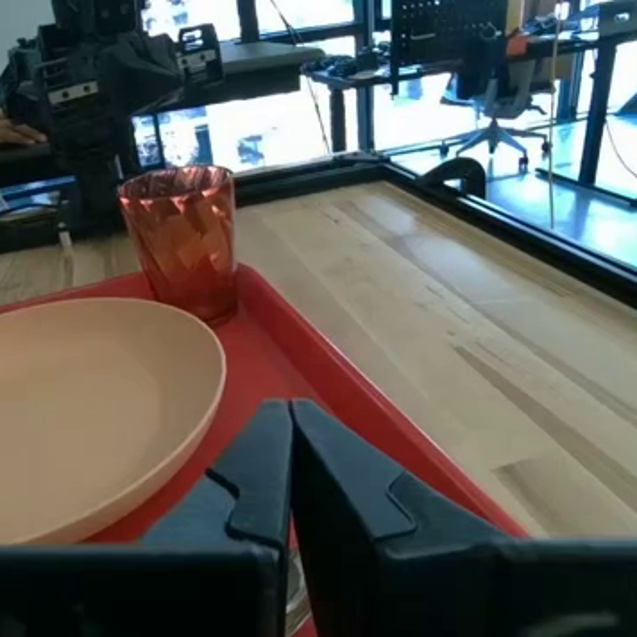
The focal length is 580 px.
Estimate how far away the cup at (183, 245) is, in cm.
44.1
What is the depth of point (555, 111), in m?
3.606
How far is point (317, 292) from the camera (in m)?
0.507
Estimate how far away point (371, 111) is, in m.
3.476
